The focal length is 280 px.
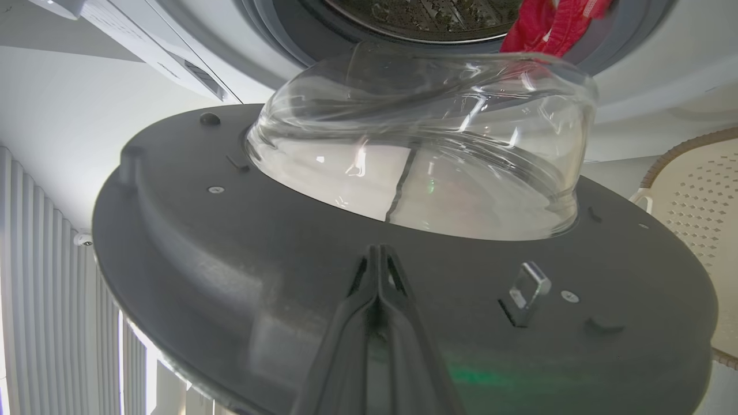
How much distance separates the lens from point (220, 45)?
235 mm

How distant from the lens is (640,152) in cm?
40.0

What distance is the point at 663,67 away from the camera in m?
0.204

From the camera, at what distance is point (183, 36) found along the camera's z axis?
0.730 feet

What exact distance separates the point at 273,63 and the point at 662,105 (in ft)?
1.249

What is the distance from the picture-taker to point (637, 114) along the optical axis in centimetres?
29.1

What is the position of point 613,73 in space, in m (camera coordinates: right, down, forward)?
(0.207, -0.133, 0.227)

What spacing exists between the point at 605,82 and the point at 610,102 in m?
0.050

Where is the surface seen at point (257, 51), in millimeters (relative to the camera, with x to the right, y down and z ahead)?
(-96, -157, 243)

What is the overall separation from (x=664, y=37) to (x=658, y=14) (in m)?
0.033

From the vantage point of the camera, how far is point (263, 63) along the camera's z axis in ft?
0.865

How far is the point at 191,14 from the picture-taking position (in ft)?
0.642

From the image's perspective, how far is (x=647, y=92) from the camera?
24.4 centimetres

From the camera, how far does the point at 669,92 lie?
0.237 m

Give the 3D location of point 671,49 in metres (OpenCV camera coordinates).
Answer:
(0.215, -0.128, 0.183)
